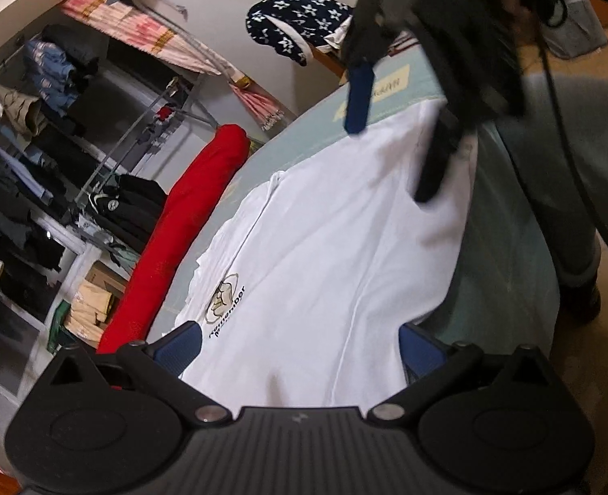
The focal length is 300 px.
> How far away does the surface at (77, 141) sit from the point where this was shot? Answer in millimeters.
2051
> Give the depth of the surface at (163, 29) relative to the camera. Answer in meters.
1.476
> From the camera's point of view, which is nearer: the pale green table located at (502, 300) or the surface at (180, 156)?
pale green table located at (502, 300)
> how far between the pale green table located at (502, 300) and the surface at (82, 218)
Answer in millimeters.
2165
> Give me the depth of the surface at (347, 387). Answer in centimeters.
15.5
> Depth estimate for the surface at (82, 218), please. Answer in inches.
63.0
